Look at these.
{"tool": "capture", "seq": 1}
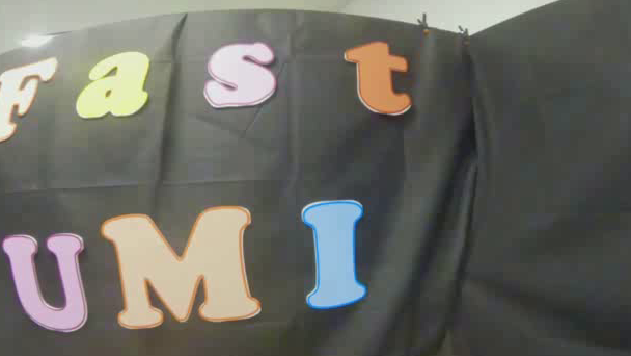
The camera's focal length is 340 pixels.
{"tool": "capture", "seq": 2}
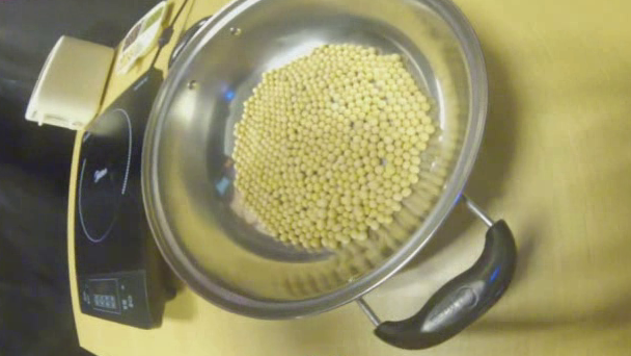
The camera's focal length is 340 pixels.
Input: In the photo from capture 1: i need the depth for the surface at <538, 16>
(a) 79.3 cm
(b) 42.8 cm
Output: (a) 79.3 cm
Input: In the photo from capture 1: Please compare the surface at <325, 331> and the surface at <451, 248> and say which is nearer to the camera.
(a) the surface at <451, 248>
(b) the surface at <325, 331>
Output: (b) the surface at <325, 331>
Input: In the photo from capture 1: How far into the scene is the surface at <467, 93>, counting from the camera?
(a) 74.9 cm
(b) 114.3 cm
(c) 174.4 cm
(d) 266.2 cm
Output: (b) 114.3 cm
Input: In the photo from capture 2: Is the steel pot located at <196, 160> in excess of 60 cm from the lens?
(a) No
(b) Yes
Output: (a) No
